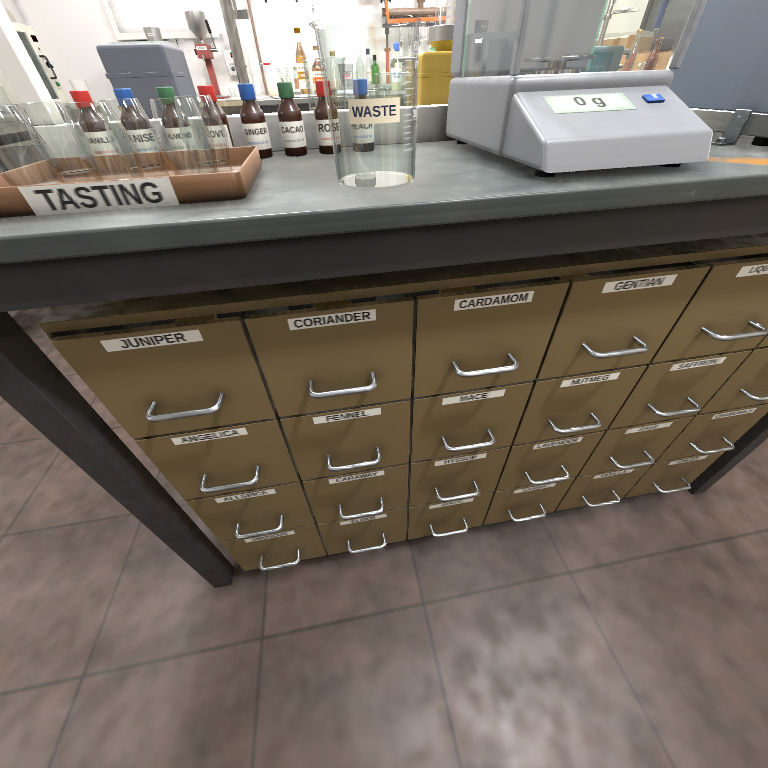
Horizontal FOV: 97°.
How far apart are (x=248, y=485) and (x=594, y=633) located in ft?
2.86

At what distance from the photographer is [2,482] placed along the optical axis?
3.787ft

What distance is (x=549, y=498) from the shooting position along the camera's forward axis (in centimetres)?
88.9

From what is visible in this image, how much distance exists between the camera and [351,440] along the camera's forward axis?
0.59 meters

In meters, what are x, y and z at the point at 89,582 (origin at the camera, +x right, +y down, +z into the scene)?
(-0.800, 0.539, 0.911)

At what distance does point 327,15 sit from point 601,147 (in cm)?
408.2

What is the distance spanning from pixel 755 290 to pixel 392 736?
1037mm

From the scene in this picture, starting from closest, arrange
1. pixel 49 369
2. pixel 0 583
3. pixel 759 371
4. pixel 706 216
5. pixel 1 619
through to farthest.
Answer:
pixel 706 216, pixel 49 369, pixel 759 371, pixel 1 619, pixel 0 583

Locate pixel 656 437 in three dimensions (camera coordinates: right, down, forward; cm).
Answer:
(62.6, 12.3, 77.1)

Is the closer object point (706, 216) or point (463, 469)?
point (706, 216)

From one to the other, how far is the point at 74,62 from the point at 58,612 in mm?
4368

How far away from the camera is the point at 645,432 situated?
0.75 metres

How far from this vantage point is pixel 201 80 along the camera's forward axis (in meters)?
3.12

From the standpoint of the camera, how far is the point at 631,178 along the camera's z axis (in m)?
0.36

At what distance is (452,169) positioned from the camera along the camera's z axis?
0.42 metres

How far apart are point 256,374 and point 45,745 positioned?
3.086 ft

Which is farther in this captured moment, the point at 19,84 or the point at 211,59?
the point at 211,59

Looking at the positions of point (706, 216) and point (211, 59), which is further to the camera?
point (211, 59)

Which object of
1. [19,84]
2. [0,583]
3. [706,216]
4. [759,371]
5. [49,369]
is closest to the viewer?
[706,216]

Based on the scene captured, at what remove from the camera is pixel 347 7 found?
9.769 feet

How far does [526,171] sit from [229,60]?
4043mm

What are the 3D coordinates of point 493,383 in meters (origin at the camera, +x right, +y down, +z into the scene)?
(0.181, -0.001, 0.555)

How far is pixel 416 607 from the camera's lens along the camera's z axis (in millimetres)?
845
